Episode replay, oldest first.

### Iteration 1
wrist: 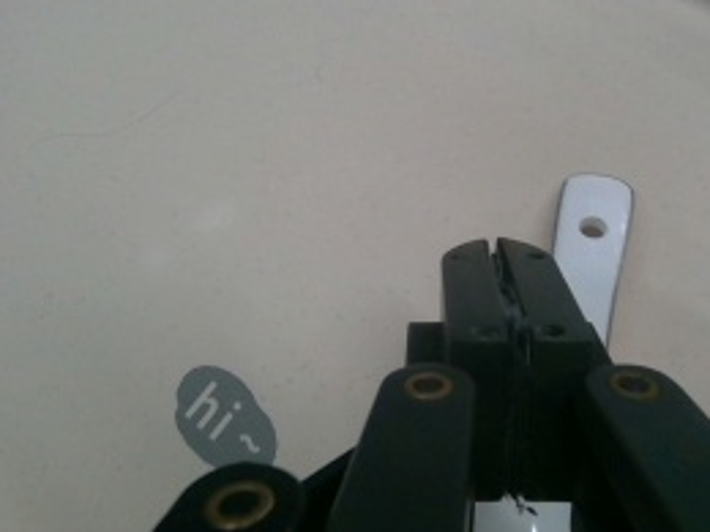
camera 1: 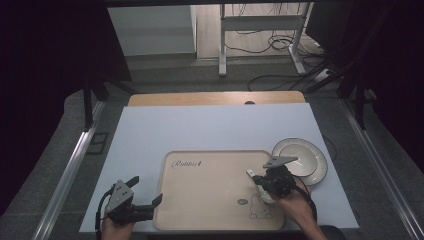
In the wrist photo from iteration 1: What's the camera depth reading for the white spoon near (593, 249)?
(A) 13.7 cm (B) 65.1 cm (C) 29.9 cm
A
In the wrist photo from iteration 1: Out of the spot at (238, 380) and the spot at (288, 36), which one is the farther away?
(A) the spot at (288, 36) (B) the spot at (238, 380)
A

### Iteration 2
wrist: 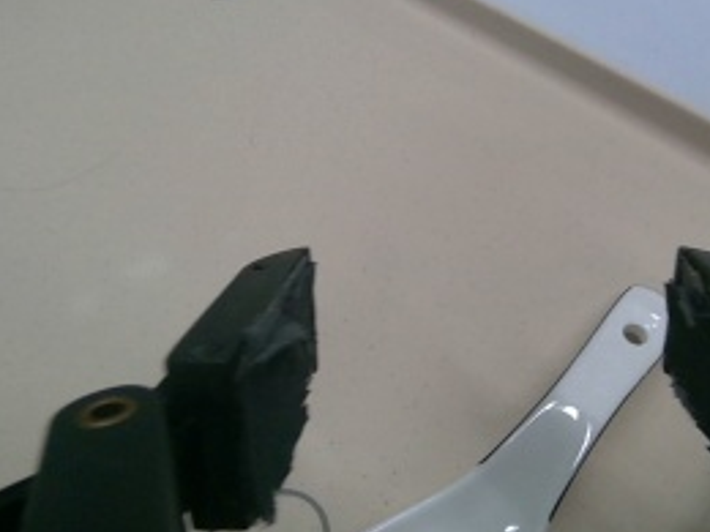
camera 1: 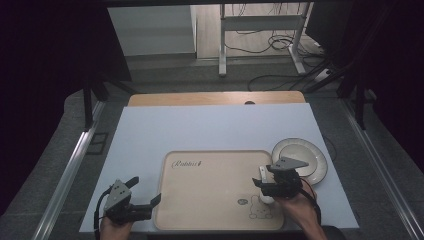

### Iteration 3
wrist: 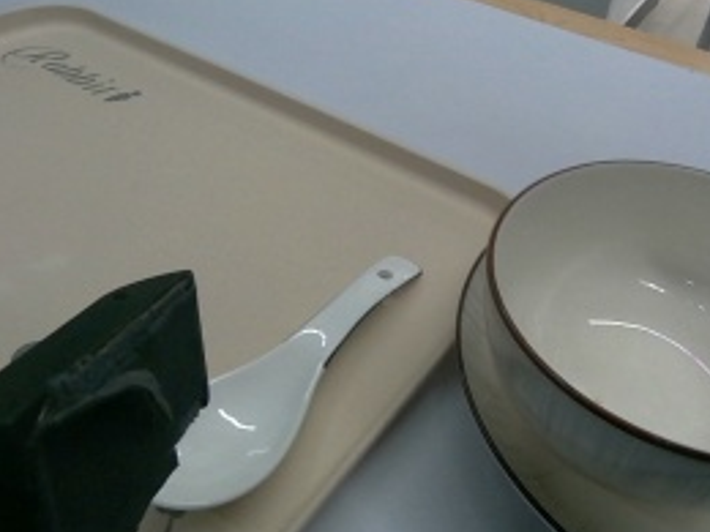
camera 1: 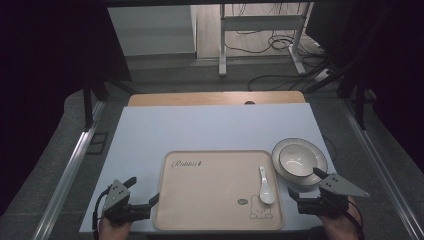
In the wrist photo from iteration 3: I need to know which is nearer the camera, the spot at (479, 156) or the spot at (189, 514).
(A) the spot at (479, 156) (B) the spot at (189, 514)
B
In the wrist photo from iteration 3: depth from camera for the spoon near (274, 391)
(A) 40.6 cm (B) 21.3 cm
B
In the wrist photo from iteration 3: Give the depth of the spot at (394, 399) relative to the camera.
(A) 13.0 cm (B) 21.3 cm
B
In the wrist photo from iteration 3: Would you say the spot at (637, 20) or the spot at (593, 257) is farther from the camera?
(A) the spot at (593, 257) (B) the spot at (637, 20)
B
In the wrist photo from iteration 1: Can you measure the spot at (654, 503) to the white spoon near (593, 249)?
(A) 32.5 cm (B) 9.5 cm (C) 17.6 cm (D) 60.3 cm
B
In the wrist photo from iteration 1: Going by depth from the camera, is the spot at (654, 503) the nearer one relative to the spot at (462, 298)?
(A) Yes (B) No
A
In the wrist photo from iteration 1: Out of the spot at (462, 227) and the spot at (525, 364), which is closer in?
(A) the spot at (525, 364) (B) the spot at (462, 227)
A
